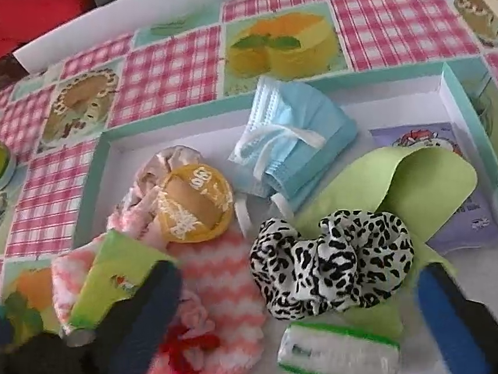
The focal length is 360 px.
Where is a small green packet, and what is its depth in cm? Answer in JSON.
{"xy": [122, 265], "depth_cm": 17.2}
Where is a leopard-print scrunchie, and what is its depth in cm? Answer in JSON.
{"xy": [358, 262], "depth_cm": 16.8}
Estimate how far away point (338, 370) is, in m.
0.12
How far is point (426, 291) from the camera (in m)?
0.10
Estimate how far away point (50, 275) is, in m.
0.24
